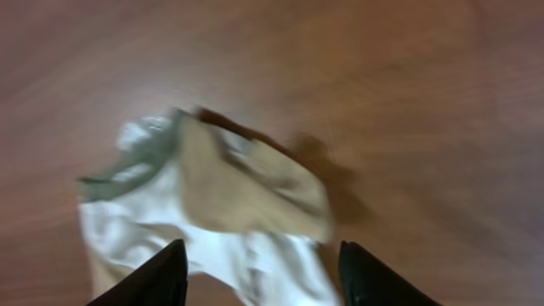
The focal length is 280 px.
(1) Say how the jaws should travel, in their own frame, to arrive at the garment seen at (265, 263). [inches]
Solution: Travel 0.1 inches left, 3.0 inches down and 2.7 inches forward.
